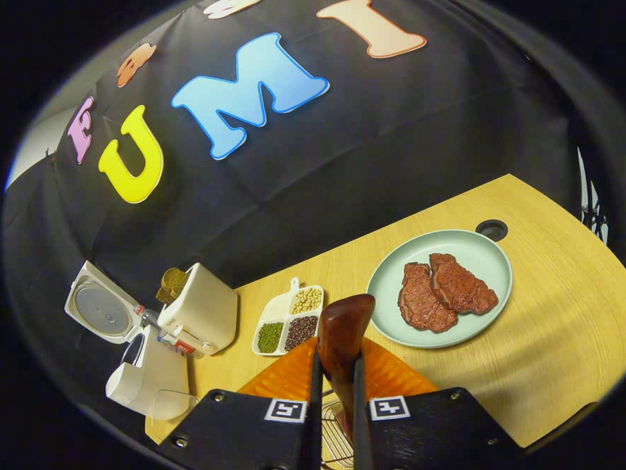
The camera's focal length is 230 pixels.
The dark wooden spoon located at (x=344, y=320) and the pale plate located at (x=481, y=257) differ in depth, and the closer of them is the dark wooden spoon.
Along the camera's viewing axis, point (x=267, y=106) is 46.9 cm out.
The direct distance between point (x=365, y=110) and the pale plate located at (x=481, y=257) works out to 41.1 cm.
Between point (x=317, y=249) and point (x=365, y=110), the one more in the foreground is point (x=365, y=110).
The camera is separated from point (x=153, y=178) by 55.3 cm.
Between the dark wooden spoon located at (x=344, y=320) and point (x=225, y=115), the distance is 61.6 cm.
